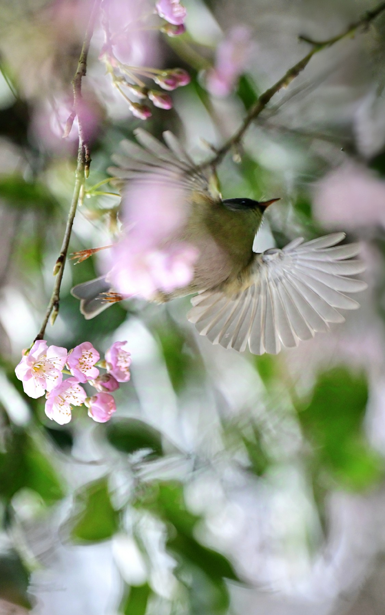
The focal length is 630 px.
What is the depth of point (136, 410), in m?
0.338
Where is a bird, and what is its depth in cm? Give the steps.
Position in the image: (234, 266)
Edges: (110, 170), (332, 323)
Size in pixels = sqrt((332 - 110)^2 + (323 - 170)^2) = 270 px
Physical size ≈ 11.0 cm
Depth = focal length * physical size / size in pixels = 630 * 11.0 / 270 = 25.7 cm
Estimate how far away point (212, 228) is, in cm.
24.3
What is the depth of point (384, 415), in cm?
36.1
